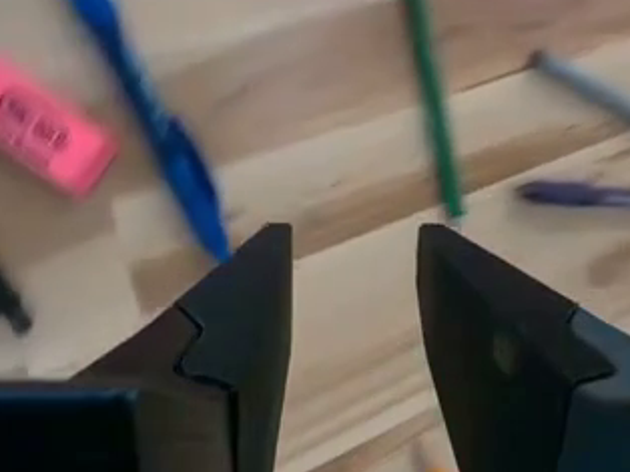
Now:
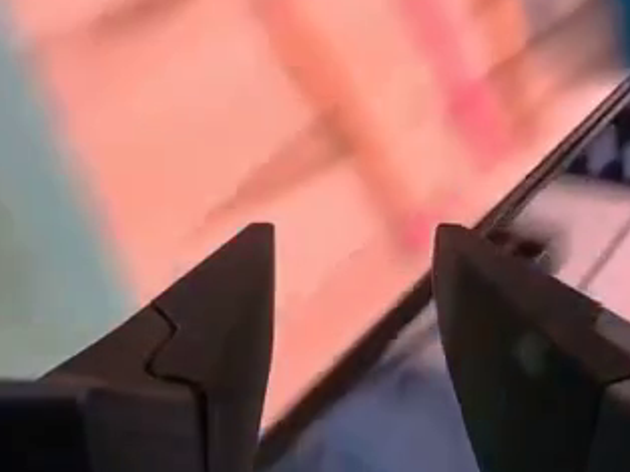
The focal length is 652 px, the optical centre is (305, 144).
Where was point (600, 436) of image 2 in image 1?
on the gripper
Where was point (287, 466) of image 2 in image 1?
out of view
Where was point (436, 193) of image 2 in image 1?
out of view
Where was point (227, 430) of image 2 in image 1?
on the gripper
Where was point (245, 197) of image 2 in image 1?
out of view
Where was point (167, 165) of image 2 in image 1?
out of view
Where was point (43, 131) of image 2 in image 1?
out of view
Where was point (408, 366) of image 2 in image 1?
out of view
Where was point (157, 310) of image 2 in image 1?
on the gripper
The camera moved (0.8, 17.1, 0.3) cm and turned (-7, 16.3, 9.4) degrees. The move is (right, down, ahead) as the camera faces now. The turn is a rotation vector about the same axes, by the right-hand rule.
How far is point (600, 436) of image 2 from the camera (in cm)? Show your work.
Same point in image 1: it moves with the camera, so can't triangulate
Depth by eye ≈ 5.9 cm
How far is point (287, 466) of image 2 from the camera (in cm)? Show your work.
Same point in image 1: out of view, so can't triangulate
Depth by eye ≈ 35.5 cm
